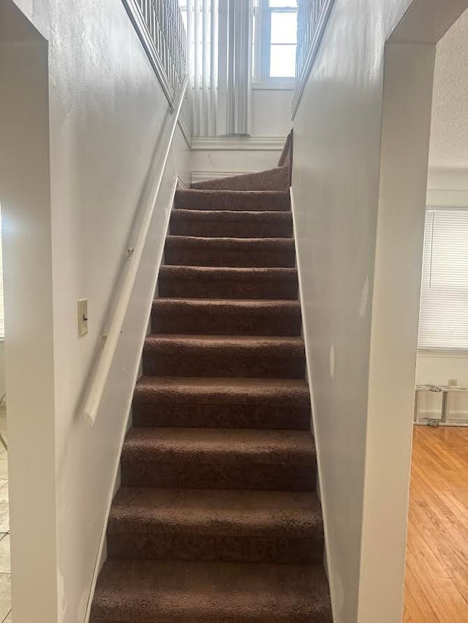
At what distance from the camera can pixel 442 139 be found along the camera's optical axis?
10.6ft

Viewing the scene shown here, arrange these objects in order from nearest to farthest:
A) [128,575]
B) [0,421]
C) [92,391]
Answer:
[92,391]
[128,575]
[0,421]

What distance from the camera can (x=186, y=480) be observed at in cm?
185

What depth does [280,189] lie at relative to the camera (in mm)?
3439

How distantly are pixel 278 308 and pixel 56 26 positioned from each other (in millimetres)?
1681

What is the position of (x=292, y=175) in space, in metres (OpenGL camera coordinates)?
(0.43, 1.01, -3.16)

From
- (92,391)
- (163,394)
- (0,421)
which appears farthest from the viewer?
(0,421)

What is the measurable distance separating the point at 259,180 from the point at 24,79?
8.75ft

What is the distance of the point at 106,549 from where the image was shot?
164 centimetres

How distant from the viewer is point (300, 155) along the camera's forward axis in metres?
2.65

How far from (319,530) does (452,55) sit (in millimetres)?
2210

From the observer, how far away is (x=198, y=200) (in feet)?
10.8

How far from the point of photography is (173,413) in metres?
2.05

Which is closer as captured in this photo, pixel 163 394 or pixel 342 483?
pixel 342 483

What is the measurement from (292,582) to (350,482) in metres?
0.60

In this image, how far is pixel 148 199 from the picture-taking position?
215 centimetres

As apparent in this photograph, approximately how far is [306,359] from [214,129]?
9.85ft

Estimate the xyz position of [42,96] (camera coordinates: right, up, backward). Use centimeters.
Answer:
(-47, 53, -104)

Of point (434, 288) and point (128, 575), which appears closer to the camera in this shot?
point (128, 575)

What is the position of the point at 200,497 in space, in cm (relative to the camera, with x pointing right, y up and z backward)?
(-14, -78, -179)

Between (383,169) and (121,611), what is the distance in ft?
5.25

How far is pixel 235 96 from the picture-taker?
424 cm

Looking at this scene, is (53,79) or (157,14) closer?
(53,79)
